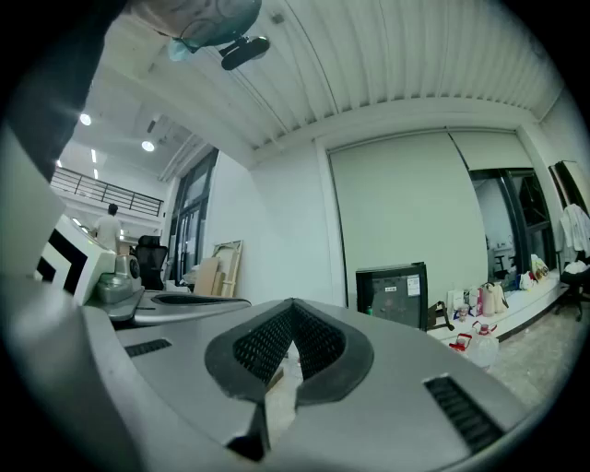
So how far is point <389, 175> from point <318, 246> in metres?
~1.20 meters.

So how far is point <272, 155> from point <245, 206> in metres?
~0.91 meters.

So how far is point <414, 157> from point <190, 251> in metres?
~4.98 meters.

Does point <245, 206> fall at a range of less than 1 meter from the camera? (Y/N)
N.

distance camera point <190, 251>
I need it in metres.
~3.25 meters.

